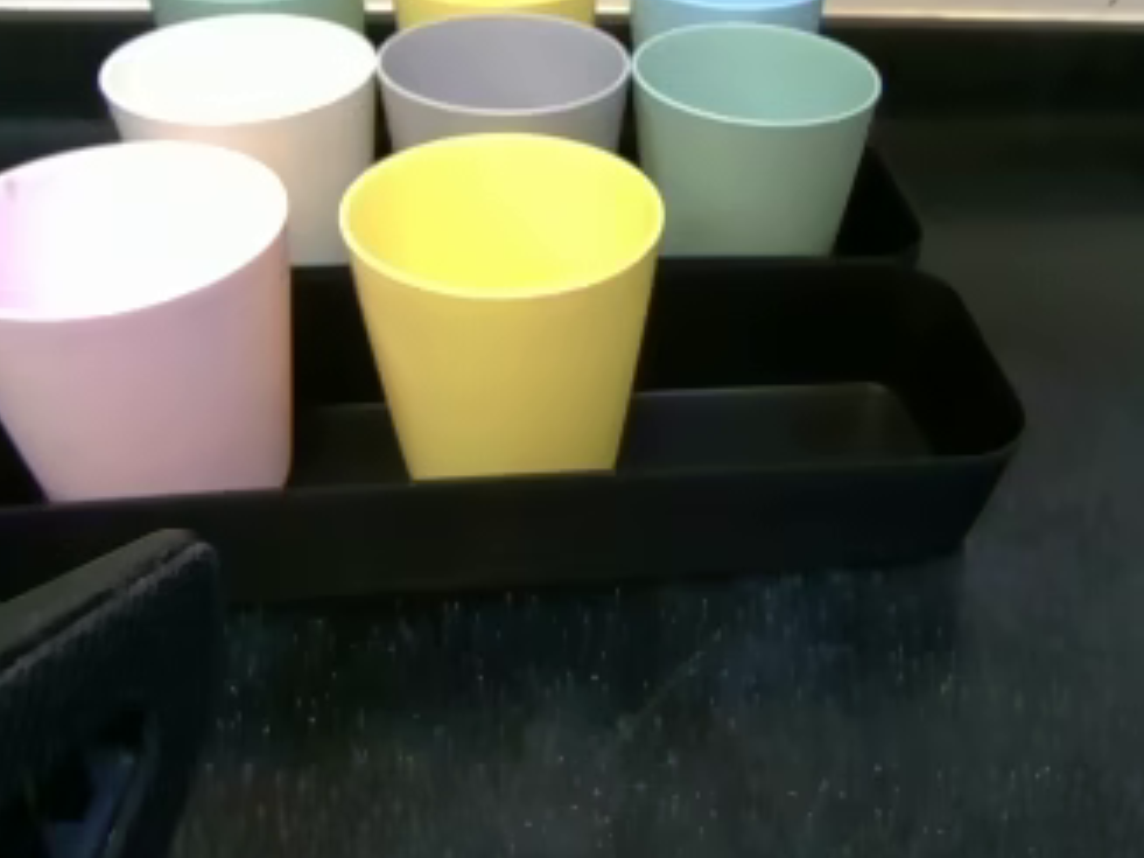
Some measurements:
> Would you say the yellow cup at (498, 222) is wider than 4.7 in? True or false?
False
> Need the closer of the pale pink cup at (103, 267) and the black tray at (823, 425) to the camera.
The pale pink cup
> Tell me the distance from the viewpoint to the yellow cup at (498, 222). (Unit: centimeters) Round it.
Roughly 30 cm
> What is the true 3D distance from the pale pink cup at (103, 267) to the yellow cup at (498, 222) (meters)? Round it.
Roughly 0.10 m
